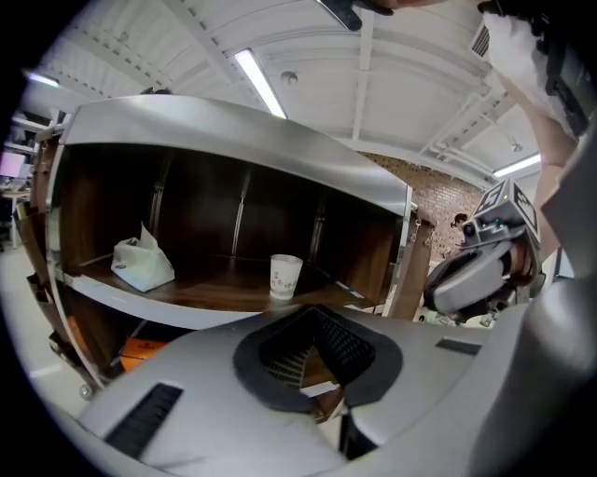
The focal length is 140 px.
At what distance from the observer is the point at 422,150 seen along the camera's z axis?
1681mm

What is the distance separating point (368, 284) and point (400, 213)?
0.649 feet

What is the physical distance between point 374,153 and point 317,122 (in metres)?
1.109

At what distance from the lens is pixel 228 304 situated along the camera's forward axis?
0.723ft

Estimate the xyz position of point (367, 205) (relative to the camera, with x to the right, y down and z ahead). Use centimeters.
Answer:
(12.2, -6.1, 25.7)

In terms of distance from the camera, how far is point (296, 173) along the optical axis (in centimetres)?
17.0

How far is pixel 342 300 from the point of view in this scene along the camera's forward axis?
1.055 ft

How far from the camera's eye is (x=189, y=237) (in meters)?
0.457

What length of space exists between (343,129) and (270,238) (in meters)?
2.550

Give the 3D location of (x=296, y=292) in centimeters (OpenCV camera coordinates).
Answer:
(-1.9, 13.7, 33.5)

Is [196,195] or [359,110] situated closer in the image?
[196,195]

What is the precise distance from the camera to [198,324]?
6.52 inches

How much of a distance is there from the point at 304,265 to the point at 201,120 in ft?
1.962

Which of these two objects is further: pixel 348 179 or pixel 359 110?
pixel 359 110

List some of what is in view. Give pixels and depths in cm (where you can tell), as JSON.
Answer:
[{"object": "white tissue pack", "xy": [142, 264]}, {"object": "white paper cup", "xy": [284, 277], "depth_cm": 27.9}]

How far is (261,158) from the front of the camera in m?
0.151

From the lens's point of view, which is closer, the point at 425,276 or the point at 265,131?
the point at 265,131

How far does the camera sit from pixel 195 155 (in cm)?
13.5
